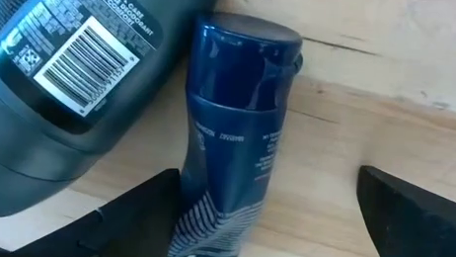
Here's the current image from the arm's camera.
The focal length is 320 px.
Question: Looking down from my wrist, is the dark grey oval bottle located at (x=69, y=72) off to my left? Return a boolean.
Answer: True

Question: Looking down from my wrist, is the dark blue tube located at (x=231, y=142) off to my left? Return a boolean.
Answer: True

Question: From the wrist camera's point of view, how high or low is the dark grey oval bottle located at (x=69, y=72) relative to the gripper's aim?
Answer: Up: 4.1 cm.

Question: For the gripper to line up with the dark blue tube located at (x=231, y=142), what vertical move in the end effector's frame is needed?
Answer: Up: 2.4 cm.

